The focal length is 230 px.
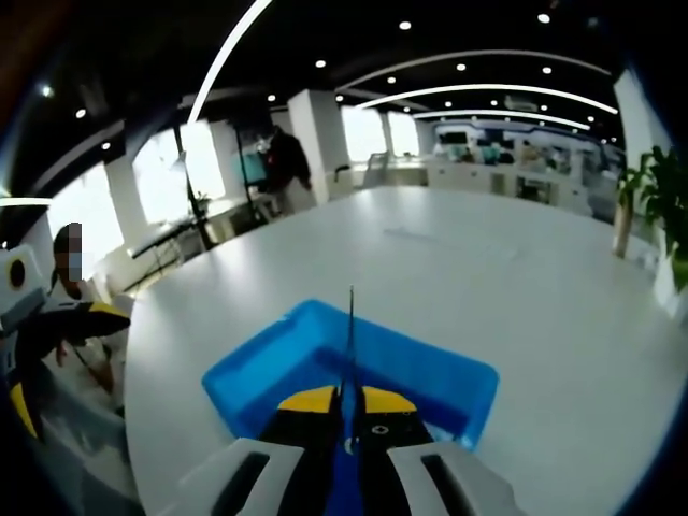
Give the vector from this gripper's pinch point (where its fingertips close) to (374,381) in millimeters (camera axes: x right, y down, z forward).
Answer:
(19, 24, 46)

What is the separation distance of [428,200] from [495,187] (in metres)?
1.966

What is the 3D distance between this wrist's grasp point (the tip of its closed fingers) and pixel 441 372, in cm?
5.9

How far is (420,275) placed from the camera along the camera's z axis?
314 mm

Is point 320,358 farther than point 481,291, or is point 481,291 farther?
point 481,291

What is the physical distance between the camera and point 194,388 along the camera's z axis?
0.184 meters

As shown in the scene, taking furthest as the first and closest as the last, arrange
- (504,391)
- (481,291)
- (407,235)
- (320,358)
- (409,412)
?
(407,235) > (481,291) > (320,358) > (504,391) > (409,412)

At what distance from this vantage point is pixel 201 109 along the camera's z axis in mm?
2443

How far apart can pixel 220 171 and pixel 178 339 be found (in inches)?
156.07

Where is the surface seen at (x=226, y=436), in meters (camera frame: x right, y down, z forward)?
(-0.101, 0.135, 0.137)

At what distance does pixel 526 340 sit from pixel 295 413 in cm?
22.4

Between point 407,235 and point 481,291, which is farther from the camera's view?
point 407,235

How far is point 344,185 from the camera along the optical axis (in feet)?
10.420

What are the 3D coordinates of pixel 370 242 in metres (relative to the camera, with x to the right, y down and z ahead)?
(0.049, -0.068, 0.455)

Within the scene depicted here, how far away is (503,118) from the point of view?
3263mm

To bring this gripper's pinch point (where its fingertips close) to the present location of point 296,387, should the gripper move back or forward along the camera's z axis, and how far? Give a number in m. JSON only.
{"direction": "forward", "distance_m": 0.053}

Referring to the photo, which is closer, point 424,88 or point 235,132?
point 235,132

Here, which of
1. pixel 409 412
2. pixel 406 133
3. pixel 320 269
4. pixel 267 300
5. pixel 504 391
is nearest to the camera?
pixel 409 412

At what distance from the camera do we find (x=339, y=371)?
18.8 centimetres

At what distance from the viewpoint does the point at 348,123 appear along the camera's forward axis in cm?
392.8

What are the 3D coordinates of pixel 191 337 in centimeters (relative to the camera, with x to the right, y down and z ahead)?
(-22.0, 8.7, 26.4)

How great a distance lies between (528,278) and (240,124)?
6.644ft

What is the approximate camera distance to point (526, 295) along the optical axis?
227 millimetres

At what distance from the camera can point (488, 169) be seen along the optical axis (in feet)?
6.074

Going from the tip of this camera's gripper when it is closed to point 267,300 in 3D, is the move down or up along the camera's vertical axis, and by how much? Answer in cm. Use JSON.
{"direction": "up", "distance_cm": 2.6}

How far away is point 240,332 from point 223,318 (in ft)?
0.184

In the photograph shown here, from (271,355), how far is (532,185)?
457.1 centimetres
